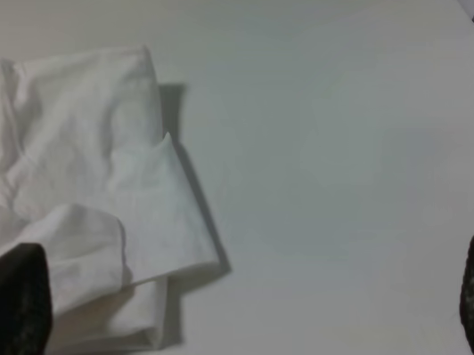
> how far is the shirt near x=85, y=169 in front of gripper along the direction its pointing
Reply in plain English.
Along where the gripper points, the separation between its tips and the shirt near x=85, y=169 is 0.31 m.
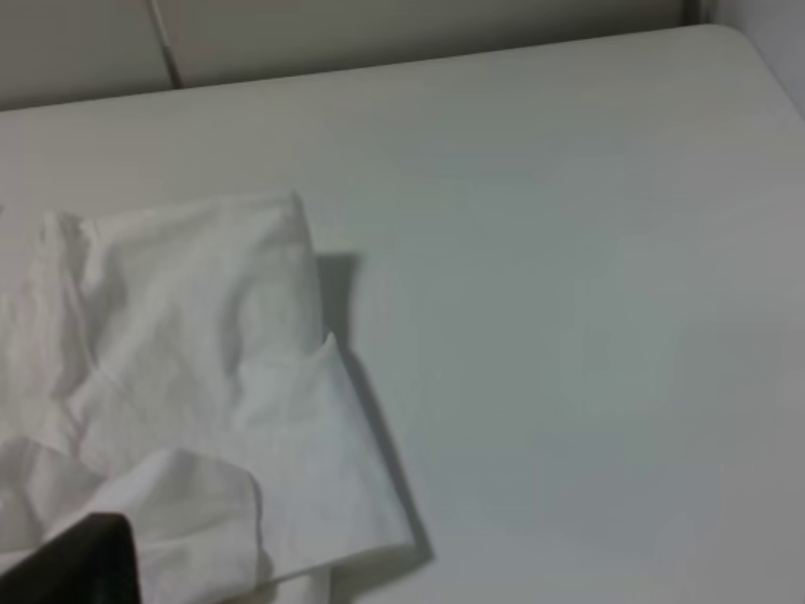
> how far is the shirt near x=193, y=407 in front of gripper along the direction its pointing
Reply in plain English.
Along where the gripper points, the separation between its tips and the shirt near x=193, y=407 is 0.31 m.
